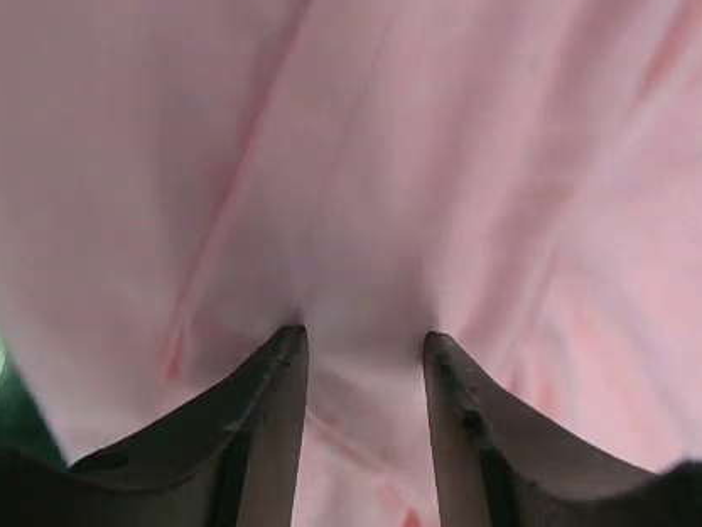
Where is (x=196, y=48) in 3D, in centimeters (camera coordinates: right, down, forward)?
(-2.9, -4.1, 12.6)

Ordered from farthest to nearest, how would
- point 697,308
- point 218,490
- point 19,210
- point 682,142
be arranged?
point 697,308, point 682,142, point 19,210, point 218,490

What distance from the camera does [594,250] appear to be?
0.165 m

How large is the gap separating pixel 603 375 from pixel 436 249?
71mm

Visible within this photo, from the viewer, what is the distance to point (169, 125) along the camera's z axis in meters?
0.131

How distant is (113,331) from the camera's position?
0.144m

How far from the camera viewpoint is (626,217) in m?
0.164

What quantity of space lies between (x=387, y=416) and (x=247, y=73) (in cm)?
8.8

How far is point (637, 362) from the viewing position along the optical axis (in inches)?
7.27

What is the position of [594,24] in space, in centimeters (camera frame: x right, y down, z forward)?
(5.4, -5.2, 14.2)

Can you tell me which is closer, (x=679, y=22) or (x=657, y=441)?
(x=679, y=22)

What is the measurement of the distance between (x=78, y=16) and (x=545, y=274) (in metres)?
0.116

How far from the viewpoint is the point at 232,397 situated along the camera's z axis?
102 millimetres

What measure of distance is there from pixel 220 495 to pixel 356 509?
0.111 metres

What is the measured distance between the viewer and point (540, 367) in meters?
0.175

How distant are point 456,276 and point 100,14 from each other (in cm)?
9.2

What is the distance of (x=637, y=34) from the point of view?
14.5 centimetres

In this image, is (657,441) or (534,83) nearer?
(534,83)

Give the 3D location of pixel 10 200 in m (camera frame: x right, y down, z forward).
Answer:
(-0.067, -0.012, 0.130)

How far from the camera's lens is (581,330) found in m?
0.174

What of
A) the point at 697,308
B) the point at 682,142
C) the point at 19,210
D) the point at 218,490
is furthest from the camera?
the point at 697,308

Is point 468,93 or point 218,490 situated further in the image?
point 468,93
